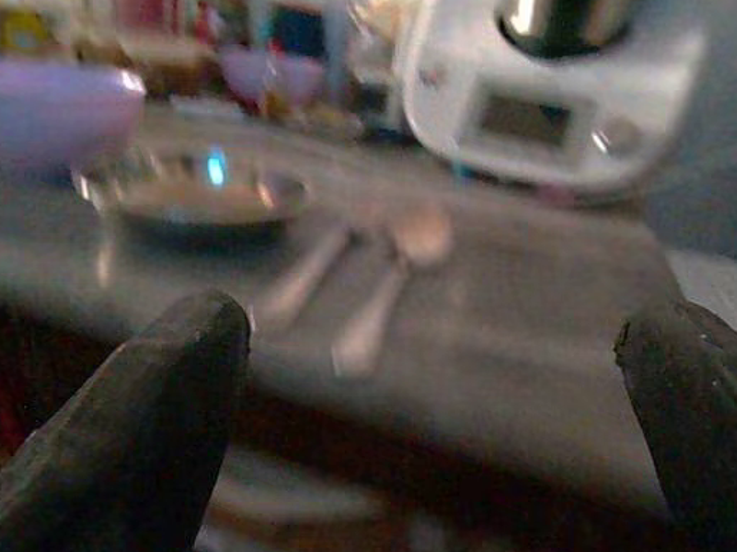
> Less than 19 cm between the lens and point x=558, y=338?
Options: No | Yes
No
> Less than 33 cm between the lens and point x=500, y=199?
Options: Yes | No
No
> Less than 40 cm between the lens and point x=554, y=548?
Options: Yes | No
Yes
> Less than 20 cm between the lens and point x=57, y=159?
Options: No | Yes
No
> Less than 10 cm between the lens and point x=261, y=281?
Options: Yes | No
No
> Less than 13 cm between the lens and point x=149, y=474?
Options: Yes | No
Yes
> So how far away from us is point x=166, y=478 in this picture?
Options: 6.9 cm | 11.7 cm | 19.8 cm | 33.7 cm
6.9 cm
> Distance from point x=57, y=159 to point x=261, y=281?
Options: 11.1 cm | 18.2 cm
18.2 cm
